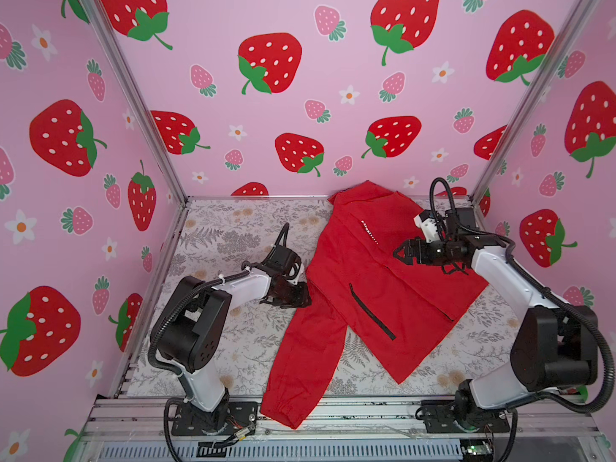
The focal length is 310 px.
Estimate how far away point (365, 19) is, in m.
0.800
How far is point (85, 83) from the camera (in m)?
0.756
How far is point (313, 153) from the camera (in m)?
1.110
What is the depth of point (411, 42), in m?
0.831
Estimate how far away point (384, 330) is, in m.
0.886
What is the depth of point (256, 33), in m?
0.831
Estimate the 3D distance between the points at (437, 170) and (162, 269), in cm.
106.1
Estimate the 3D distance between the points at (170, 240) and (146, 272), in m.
0.169
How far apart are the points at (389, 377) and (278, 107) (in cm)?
85.1
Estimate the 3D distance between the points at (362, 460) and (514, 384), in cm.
39.6
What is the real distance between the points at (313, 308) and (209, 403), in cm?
38.1
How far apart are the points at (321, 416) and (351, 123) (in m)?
0.860
